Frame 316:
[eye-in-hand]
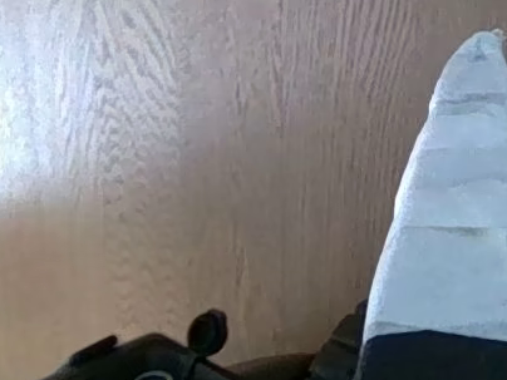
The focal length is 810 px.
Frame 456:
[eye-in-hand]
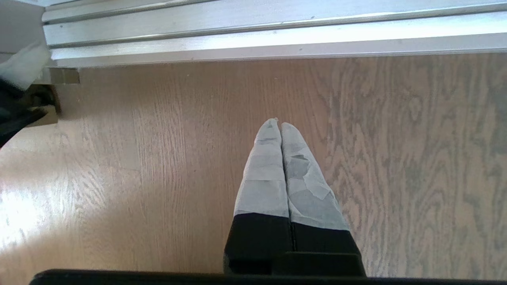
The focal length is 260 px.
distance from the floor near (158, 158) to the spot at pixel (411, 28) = 46.4 centimetres
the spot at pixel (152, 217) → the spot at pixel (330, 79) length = 46.8 centimetres
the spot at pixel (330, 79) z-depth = 35.5 centimetres
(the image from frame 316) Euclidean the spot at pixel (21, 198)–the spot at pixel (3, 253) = 11.5 centimetres
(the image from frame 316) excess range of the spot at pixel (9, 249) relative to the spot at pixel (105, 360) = 57.8 centimetres
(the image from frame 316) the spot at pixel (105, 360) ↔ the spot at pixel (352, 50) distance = 25.8 centimetres
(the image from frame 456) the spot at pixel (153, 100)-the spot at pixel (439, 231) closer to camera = The spot at pixel (439, 231)
